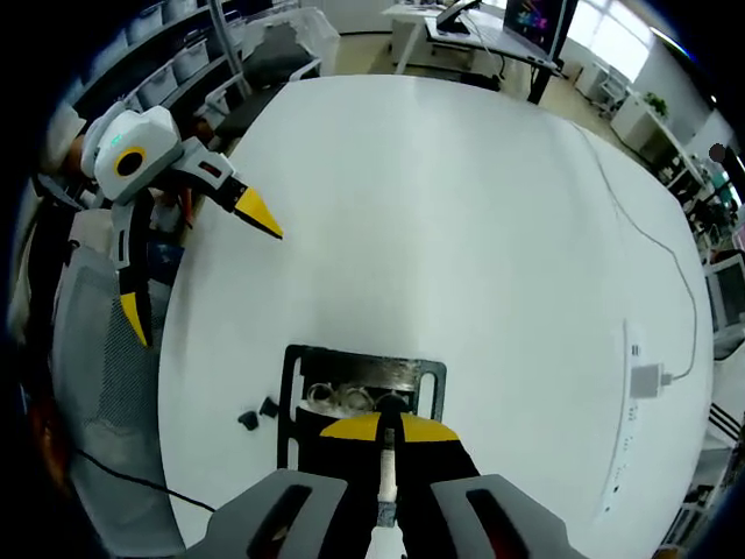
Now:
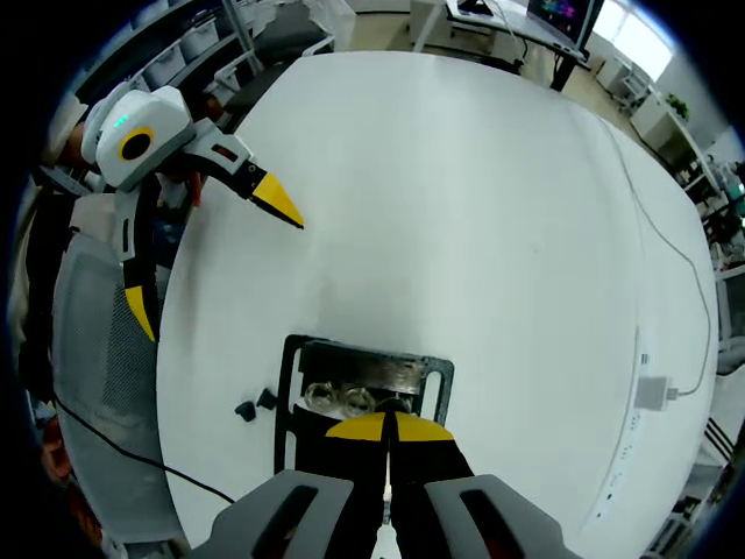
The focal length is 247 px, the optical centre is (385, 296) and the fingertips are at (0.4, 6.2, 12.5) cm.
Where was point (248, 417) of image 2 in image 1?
[251, 426]
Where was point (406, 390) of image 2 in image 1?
[402, 388]
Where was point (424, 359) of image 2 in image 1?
[417, 361]
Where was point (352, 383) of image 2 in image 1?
[350, 383]
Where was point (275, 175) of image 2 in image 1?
[257, 190]
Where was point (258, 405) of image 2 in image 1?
[260, 413]
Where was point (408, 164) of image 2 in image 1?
[389, 182]
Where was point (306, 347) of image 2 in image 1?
[306, 353]
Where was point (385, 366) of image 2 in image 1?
[381, 366]
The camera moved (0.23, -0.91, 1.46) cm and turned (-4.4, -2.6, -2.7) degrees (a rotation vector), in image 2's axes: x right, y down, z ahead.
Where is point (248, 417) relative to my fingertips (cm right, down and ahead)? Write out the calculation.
In image 1: (251, 426)
Lens distortion: large, but it mostly cancels out here
Corrected for the turn = (251, 426) rotated by (4.4, 2.6, 2.7) degrees = (264, 394)
Shift in y = 394 - 417 = -23 px
Pixels from centre = 394 - 296 = 98 px
Depth = (focal length · move down - pixels from centre · move ahead) / shift = (247 · (-0.91) - 98 · 1.46) / (-23) = (-224.77 - 143.08) / (-23) = -367.85 / (-23) = 16.0 cm
Right of the camera ≈ -11.1 cm
Down from the camera ≈ 9.8 cm
From the fingertips = (right, down, depth) - fingertips = (-11.1, 9.8, 16.0) - (0.4, 6.2, 12.5) = (-11.5, 3.6, 3.5) cm
Would closing now pinch that exact spot? no
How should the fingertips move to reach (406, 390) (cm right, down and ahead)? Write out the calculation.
In image 1: (402, 388)
Lens distortion: small
Corrected for the turn = (402, 388) rotated by (4.4, 2.6, 2.7) degrees = (409, 368)
Shift in y = 368 - 390 = -22 px
Pixels from centre = 368 - 296 = 72 px
Depth = (focal length · move down - pixels from centre · move ahead) / shift = (247 · (-0.91) - 72 · 1.46) / (-22) = (-224.77 - 105.12) / (-22) = -329.89 / (-22) = 15.0 cm
Right of the camera ≈ 1.4 cm
Down from the camera ≈ 6.0 cm
From the fingertips = (right, down, depth) - fingertips = (1.4, 6.0, 15.0) - (0.4, 6.2, 12.5) = (1.0, -0.2, 2.5) cm
Would closing now pinch that exact spot? no
